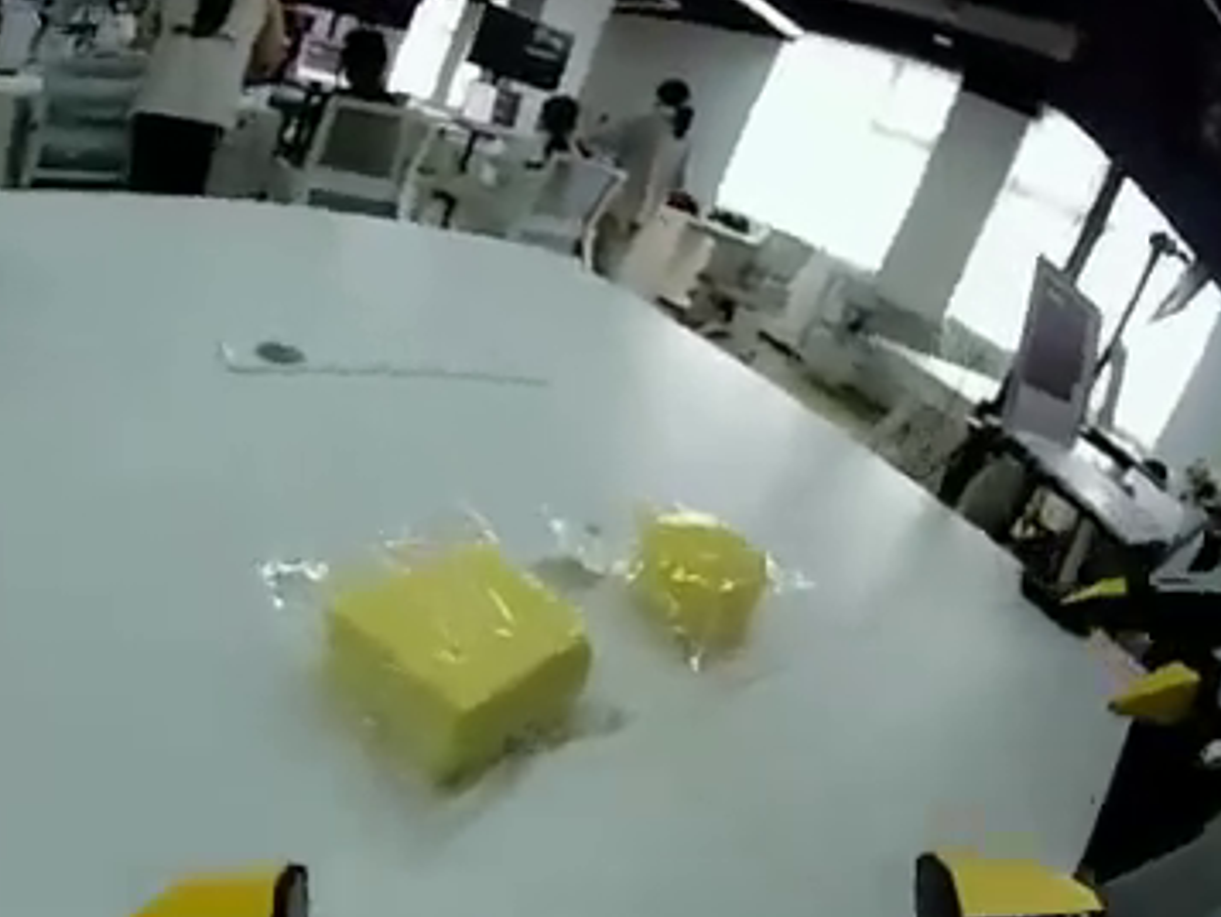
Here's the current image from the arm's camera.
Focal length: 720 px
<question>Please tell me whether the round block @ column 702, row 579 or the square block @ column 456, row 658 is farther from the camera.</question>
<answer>Of the round block @ column 702, row 579 and the square block @ column 456, row 658, the more remote from the camera is the round block.</answer>
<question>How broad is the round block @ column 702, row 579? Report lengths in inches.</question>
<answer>Measured across, the round block @ column 702, row 579 comes to 2.9 inches.</answer>
